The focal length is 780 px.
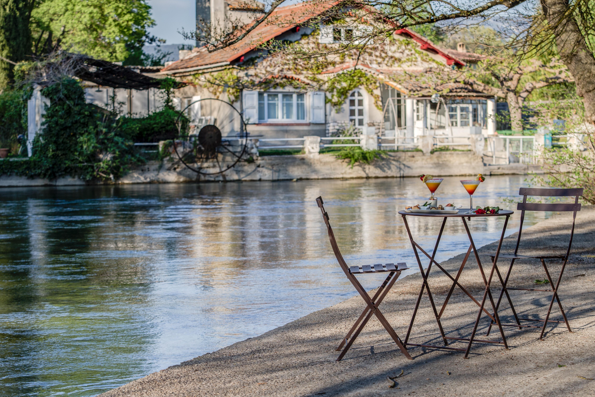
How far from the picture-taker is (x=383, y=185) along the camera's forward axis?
26011mm

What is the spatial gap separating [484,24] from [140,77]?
19.5 metres

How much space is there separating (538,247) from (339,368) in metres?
5.87

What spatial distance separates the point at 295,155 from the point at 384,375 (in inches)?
991

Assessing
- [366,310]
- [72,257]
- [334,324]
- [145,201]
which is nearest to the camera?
[366,310]

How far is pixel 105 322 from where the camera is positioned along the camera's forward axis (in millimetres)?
7291

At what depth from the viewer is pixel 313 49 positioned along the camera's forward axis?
1231cm

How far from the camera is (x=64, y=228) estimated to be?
1500 centimetres

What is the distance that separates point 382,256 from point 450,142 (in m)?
23.5

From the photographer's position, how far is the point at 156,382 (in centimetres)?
493

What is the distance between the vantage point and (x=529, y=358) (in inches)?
204

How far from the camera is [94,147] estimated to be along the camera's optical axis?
2760 centimetres

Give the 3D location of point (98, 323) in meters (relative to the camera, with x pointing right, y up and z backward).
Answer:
(-1.84, -1.16, -7.22)

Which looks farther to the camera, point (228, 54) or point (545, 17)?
point (228, 54)

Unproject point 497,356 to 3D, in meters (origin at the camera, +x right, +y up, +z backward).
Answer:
(1.36, -1.07, -5.29)

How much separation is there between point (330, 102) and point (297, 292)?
90.5 ft

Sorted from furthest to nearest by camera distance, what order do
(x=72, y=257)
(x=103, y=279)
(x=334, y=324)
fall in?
(x=72, y=257)
(x=103, y=279)
(x=334, y=324)

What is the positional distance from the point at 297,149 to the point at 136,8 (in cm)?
2118

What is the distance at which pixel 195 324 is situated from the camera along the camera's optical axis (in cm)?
717

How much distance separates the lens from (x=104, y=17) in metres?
47.9

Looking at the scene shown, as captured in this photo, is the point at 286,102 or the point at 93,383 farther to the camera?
the point at 286,102

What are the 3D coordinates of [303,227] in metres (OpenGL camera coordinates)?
(0.12, -0.54, -14.70)

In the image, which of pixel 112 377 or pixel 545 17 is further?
pixel 545 17
